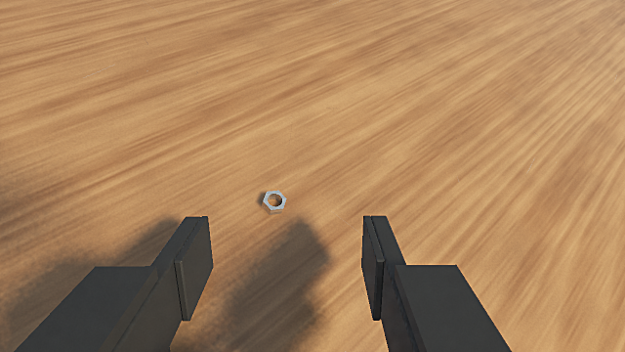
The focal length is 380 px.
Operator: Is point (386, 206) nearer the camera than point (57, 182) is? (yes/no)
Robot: no
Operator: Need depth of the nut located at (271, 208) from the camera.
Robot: The nut located at (271, 208) sits 16.9 centimetres from the camera.
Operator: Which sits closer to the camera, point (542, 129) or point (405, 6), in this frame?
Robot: Between point (405, 6) and point (542, 129), the nearer to the camera turns out to be point (542, 129).
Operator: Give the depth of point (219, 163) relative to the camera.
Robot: From the viewpoint of this photo, point (219, 163) is 18.1 centimetres away.
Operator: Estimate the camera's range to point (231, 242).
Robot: Point (231, 242) has a depth from the camera of 16.1 centimetres.
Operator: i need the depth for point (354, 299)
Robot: Point (354, 299) has a depth from the camera of 16.1 centimetres.
